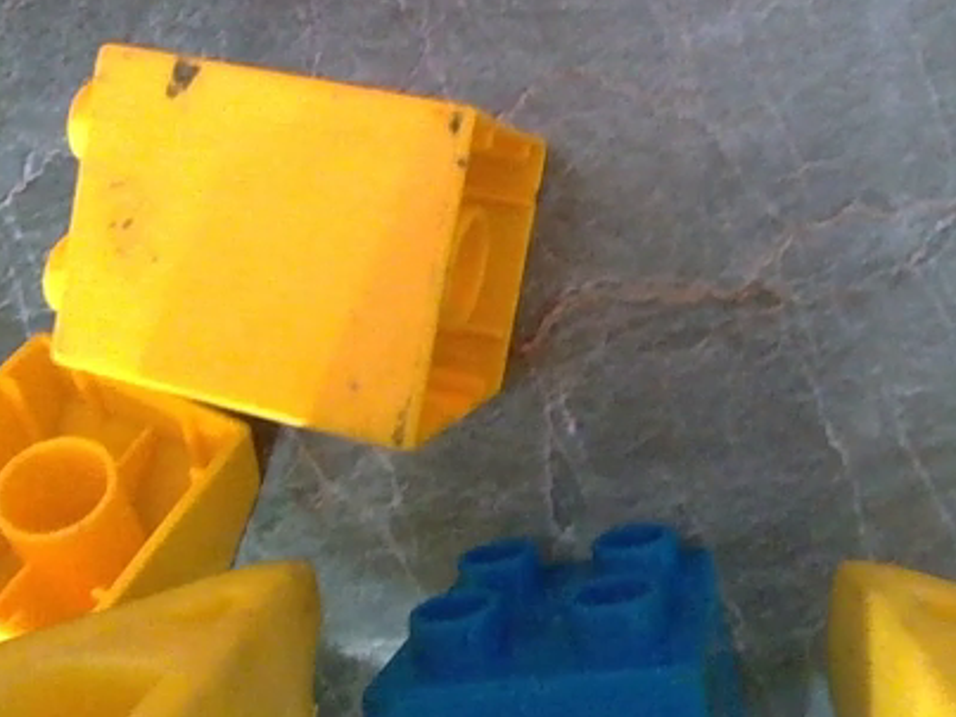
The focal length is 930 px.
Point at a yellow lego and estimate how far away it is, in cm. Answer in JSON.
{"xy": [290, 248], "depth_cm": 8.5}
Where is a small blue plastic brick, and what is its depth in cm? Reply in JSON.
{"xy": [553, 699], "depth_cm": 7.8}
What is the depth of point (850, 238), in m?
0.11
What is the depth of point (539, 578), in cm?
10.7
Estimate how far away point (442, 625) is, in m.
0.09
